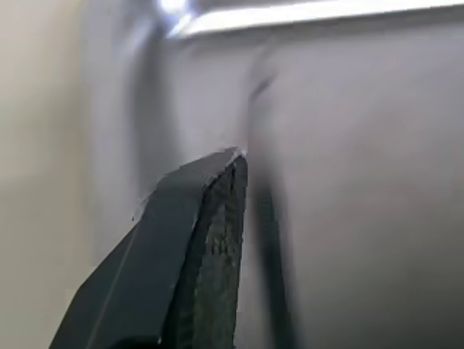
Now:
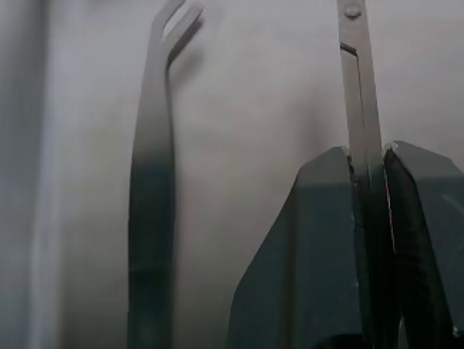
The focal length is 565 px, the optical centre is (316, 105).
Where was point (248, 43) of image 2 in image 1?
[307, 92]
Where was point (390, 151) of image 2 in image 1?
on the gripper
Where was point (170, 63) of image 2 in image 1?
[253, 109]
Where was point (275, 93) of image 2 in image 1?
[334, 127]
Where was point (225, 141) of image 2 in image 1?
[305, 163]
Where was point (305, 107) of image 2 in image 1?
[358, 136]
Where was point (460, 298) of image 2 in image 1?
on the gripper
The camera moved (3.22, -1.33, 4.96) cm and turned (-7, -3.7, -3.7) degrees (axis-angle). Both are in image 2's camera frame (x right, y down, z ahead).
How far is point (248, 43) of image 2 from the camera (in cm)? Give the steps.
Same point in image 1: (307, 92)
Lens distortion: small
With the camera's turn undone = (307, 92) rotated by (7, 3.7, 3.7) degrees = (347, 23)
Parallax in x = 347 − 248 = 99 px
Pixels from centre = 347 − 316 = 31 px
Depth = (focal length × move right − pixels from centre × move ahead) ÷ parallax = (565 × 3.22 − 31 × 4.96) ÷ 99 = (1819.3 − 153.76) ÷ 99 = 1665.54 ÷ 99 = 16.8 cm
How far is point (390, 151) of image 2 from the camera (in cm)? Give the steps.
Same point in image 1: it moves with the camera, so can't triangulate
Estimated depth ≈ 8.8 cm
